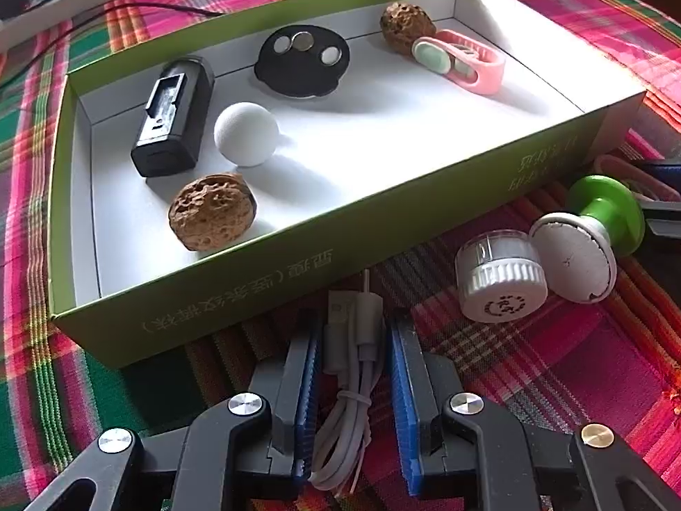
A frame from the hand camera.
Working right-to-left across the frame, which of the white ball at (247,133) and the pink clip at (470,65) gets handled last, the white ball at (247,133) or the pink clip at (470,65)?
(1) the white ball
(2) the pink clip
(1) the white ball
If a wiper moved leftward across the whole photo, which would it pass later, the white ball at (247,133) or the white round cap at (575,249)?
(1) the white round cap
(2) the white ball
(2) the white ball
